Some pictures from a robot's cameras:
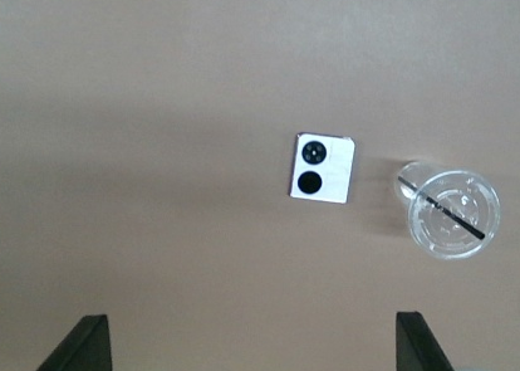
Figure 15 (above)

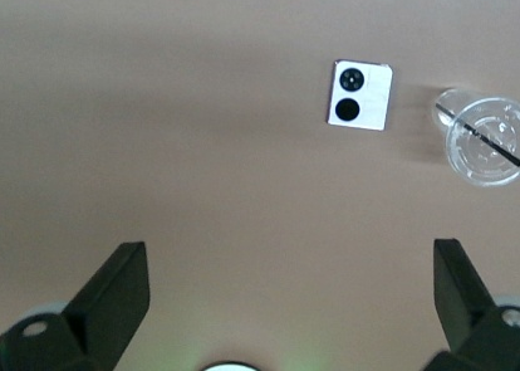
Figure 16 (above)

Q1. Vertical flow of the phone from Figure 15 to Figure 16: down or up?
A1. up

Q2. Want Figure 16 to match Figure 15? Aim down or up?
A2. up

